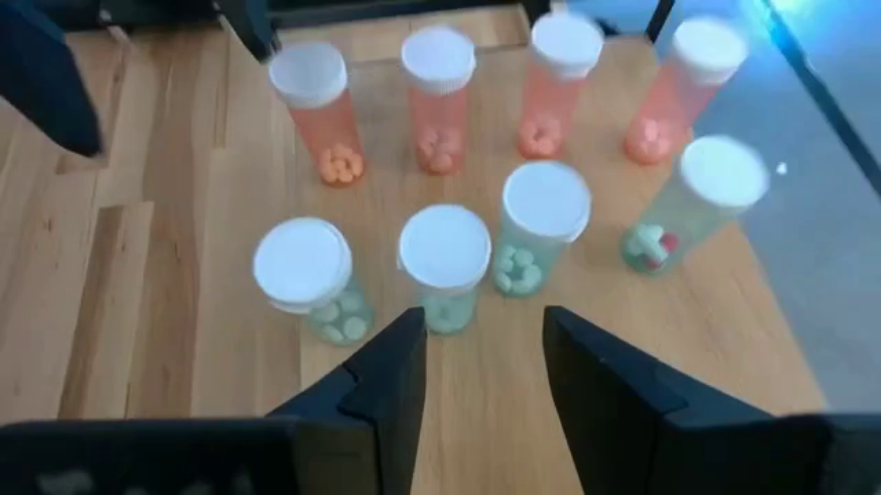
Question: If the gripper pulled the bottle at (x=307, y=68) sideways toward itself, which way would the bottle at (x=307, y=68) slide, right or left, from the camera's view?
Answer: Right.

Question: Mirror this picture across its horizontal midline: is the white cap at (x=304, y=255) now left or right of centre?
Answer: Left.

Question: If the gripper shifted slightly left, as seen from its camera, would its distance to the white cap at (x=304, y=255) become smaller or larger?
Answer: Smaller.

Question: Trimming the image upward from its lower edge, which of the bottle at (x=307, y=68) or the white cap at (x=304, y=255) is the last to be trimmed off?
Answer: The bottle.

Question: Which border of the image, left or right, is nearer to the bottle at (x=307, y=68)?
Answer: Left.

